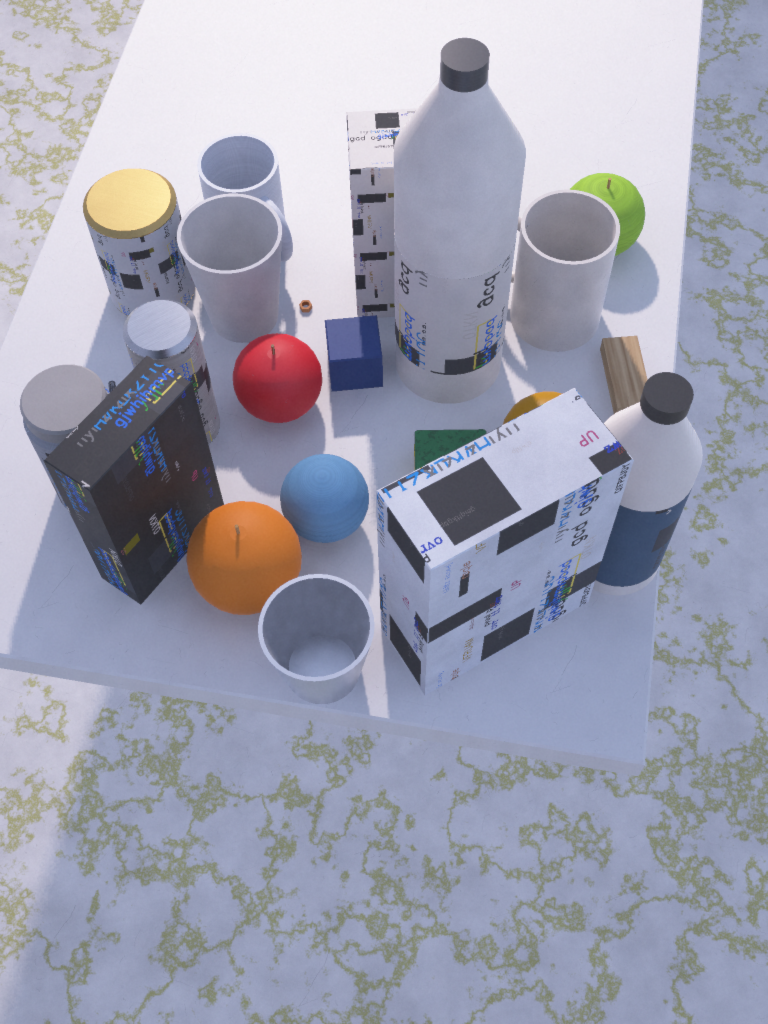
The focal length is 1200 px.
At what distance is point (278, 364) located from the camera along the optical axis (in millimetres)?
922

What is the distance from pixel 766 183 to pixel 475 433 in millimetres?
1294

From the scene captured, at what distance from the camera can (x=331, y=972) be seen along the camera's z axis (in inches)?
55.11

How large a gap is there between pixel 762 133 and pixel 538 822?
1258 mm

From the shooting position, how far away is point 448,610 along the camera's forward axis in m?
0.748

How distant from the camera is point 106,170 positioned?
1112 mm

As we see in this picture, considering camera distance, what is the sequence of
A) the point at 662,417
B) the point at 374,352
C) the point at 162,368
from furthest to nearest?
1. the point at 374,352
2. the point at 162,368
3. the point at 662,417

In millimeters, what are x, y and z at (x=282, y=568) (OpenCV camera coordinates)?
(-71, 40, 844)

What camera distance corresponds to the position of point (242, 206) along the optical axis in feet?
3.160

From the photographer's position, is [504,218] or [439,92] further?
[504,218]

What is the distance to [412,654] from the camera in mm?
830

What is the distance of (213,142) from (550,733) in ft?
1.817

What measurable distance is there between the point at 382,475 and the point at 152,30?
0.570 metres

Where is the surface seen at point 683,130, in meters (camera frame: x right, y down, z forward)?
(0.281, -0.358, 1.127)

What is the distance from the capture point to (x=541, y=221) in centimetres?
96.6

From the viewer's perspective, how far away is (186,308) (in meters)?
0.864

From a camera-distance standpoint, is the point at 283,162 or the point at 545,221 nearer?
the point at 545,221
